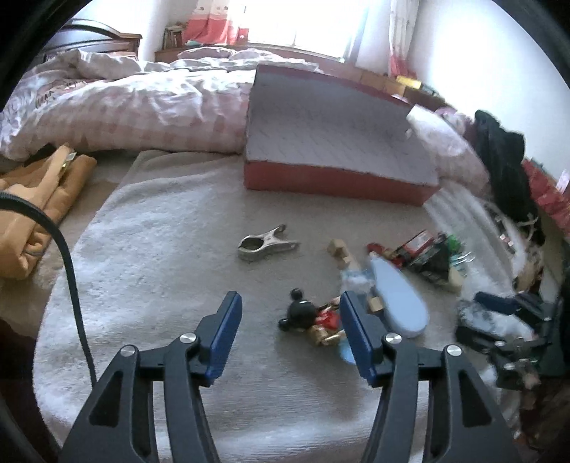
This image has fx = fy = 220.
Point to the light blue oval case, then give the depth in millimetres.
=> (397, 299), 153 millimeters
